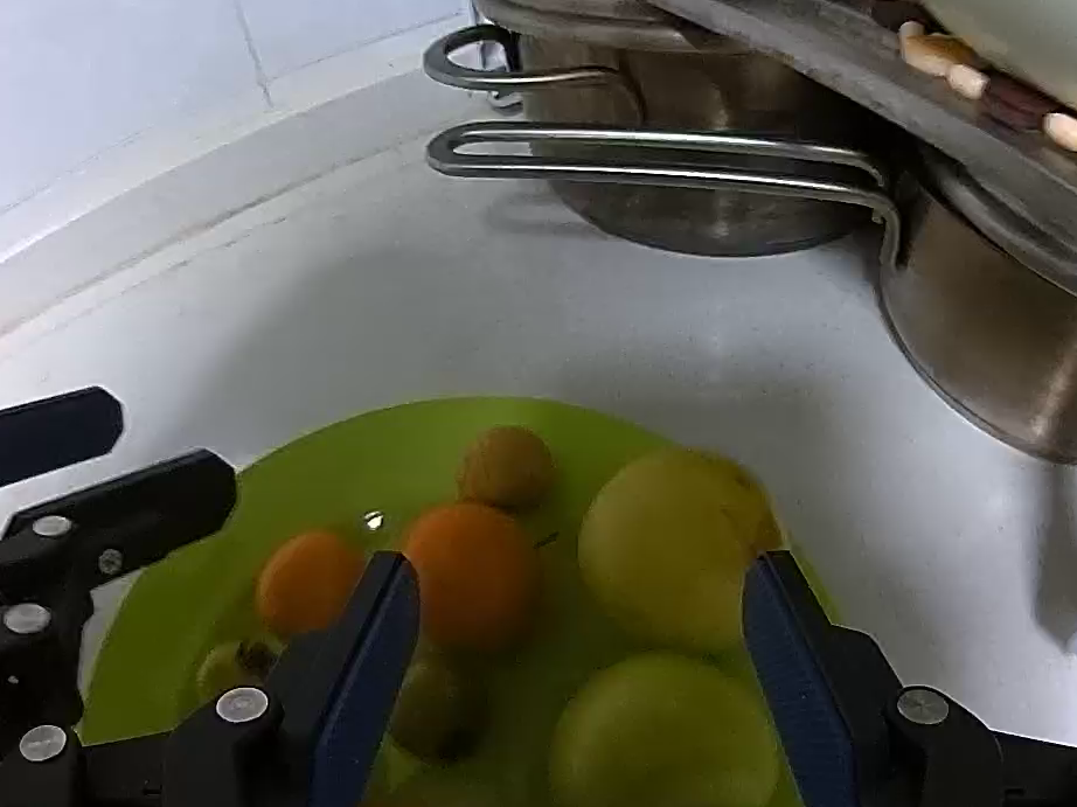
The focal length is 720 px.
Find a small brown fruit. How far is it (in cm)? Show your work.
Pixel: (507, 468)
Edge pixels: (464, 457), (555, 479)
Size in pixels = sqrt((555 - 464)**2 + (479 - 457)**2) = 94 px
Real size ~ 2.7 cm
Distance from the camera = focal length * real size / size in pixels = 720 * 2.7 / 94 = 20.7 cm
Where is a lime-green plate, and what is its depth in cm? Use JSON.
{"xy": [197, 574], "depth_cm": 19.9}
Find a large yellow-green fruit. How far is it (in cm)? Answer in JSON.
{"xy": [671, 544], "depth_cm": 15.6}
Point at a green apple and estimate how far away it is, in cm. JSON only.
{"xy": [665, 755], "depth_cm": 12.7}
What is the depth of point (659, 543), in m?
0.16
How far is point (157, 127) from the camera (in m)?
0.33
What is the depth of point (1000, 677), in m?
0.17
